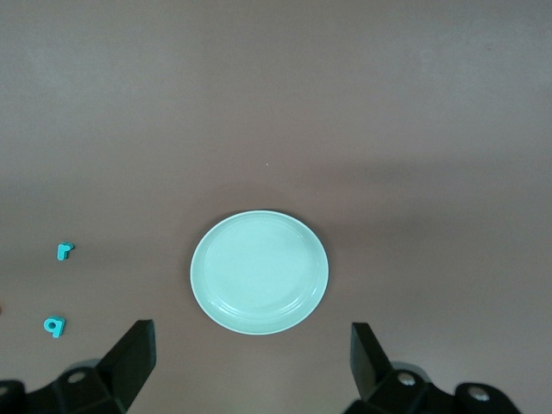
Distance from the fingertips to the green plate at (260, 269): 13.4 inches.
